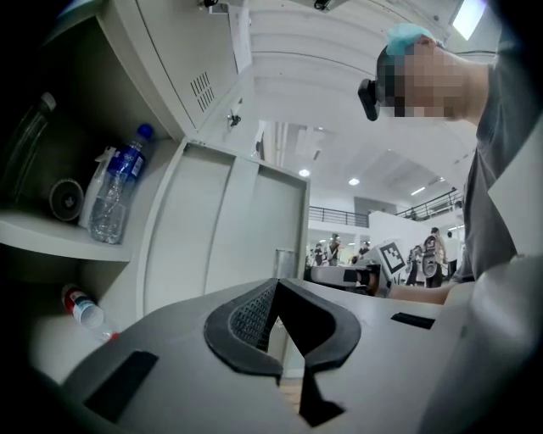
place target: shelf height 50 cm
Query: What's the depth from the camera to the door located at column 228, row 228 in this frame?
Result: The camera is 18.2cm from the door located at column 228, row 228.
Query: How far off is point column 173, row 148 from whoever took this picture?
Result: 18.4cm from the camera.
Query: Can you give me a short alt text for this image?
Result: Wrist-camera view of a gripper beside an open metal locker holding plastic bottles, with a person nearby.
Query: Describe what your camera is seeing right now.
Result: A dark gripper is in front of an open, light-coloured metal cabinet with bottles on its shelves, while a person wearing a teal cap and a head-mounted device stands to the right in a large white room.
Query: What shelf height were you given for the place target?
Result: 50 cm
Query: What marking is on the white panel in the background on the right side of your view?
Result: It has a black-and-white square pattern that looks like a printed marker.
